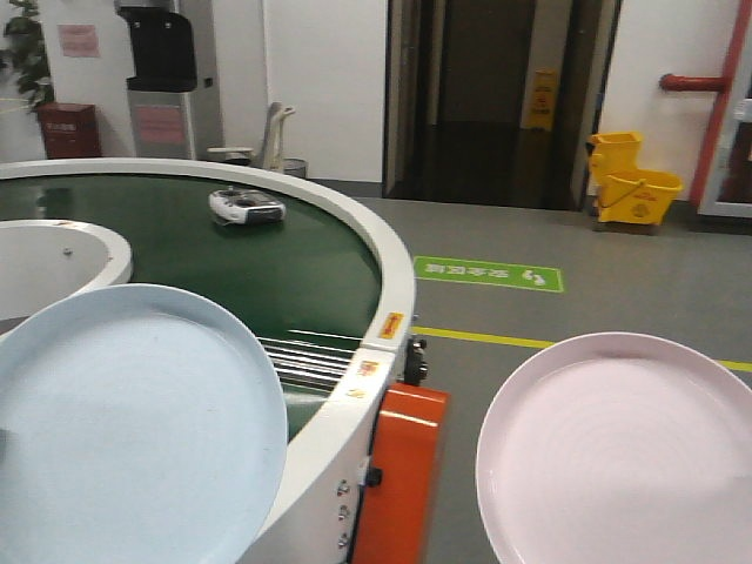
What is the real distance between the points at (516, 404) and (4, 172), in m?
1.809
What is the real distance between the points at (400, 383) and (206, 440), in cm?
46.9
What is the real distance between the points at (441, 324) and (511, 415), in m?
0.552
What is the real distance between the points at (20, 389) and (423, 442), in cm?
51.4
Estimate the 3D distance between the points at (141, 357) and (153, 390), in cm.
2.3
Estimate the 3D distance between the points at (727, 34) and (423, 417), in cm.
306.6
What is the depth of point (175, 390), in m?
0.355
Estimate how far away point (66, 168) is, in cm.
180.7
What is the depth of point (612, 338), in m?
0.383
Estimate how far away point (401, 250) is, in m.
1.266
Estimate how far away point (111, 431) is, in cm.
34.2
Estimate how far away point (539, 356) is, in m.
0.384
